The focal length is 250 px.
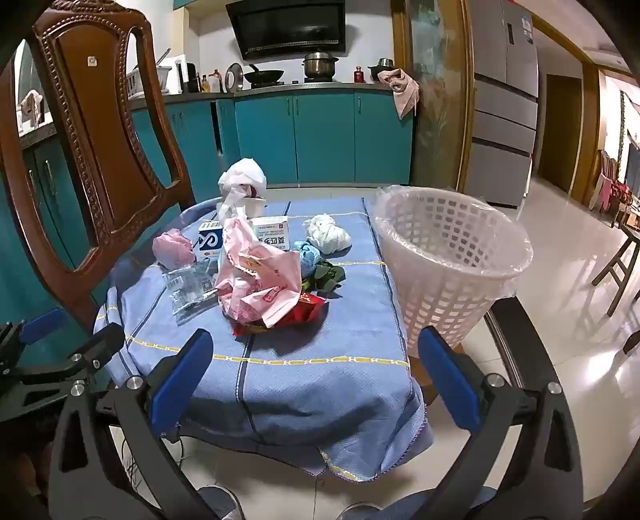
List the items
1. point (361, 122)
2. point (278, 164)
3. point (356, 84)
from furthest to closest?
1. point (278, 164)
2. point (361, 122)
3. point (356, 84)

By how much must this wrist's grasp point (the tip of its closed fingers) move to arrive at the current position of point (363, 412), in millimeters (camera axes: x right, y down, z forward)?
(42, 102, 61)

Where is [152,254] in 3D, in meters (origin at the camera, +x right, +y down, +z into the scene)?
(-0.317, -0.011, 0.403)

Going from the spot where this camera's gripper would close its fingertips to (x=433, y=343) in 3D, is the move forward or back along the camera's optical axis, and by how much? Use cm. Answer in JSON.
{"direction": "back", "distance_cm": 3.3}

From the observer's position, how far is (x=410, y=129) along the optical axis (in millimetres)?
1487

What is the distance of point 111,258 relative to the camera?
27.4 cm

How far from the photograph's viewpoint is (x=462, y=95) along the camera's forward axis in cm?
78.2

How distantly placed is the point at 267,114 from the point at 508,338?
1871mm

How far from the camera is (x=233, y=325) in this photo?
267 mm

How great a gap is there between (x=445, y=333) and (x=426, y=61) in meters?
1.652

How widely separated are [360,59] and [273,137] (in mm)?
1089

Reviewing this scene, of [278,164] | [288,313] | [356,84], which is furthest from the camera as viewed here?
[278,164]

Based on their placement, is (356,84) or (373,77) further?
(373,77)

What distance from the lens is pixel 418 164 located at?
1.521 metres

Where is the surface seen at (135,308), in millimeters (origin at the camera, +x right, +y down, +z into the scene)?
(-261, 70, 282)

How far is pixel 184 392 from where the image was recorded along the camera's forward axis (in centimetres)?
7.7

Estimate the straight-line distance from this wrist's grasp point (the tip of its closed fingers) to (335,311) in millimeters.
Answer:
143

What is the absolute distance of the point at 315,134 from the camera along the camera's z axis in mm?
1582

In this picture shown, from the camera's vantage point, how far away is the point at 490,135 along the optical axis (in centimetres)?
126.7

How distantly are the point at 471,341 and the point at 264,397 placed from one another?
0.745 m

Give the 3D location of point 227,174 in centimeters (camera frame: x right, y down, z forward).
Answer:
(-13.2, -12.6, 33.2)

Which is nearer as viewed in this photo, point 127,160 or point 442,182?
point 127,160

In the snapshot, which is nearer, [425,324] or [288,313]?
[288,313]

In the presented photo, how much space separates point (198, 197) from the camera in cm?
115.8

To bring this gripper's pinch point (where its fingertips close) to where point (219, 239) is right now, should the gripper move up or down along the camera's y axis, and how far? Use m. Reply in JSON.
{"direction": "up", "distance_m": 0.066}

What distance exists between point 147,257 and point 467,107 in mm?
1263

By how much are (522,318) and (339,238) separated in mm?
894
